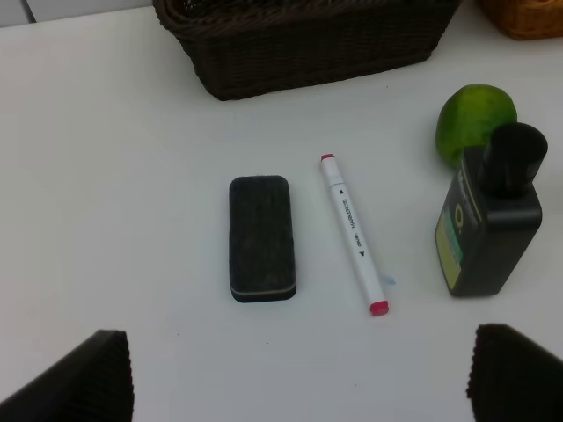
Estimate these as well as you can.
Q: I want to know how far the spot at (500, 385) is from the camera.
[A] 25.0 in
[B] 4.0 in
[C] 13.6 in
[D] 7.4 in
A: B
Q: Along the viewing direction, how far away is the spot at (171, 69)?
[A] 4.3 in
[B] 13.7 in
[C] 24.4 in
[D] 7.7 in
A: C
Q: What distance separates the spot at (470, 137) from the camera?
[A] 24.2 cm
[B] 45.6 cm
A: B
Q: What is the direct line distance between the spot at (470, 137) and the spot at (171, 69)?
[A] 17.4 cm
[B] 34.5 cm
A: B
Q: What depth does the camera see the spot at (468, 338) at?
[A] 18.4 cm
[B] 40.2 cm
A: B
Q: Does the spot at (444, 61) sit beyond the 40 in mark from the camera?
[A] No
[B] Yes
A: A
